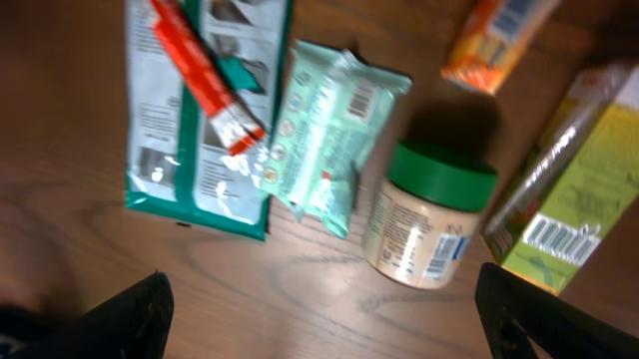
Gripper pointing at the green packet at pixel (335, 109) with under 4.2 cm of offset from its axis?
yes
How far in the gripper's pointing direction does the green packet at pixel (335, 109) lie beyond the fingertips in cm? Reply in plain English.
15.0 cm along the approach axis.
I want to know how far the small yellow-green carton at pixel (573, 192) is from the camera. [cm] Reply in plain English.
Roughly 17.6 cm from the viewpoint.
quick check: the small yellow-green carton at pixel (573, 192) left or right of the tool tip
Reply in plain English.
That's right.
